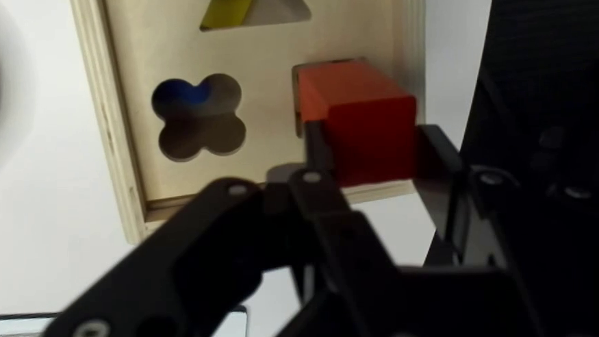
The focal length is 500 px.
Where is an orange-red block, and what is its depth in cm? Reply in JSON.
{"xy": [353, 98], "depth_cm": 16.3}
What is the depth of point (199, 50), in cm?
21.2
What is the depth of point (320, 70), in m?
0.203
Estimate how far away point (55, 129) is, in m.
0.340
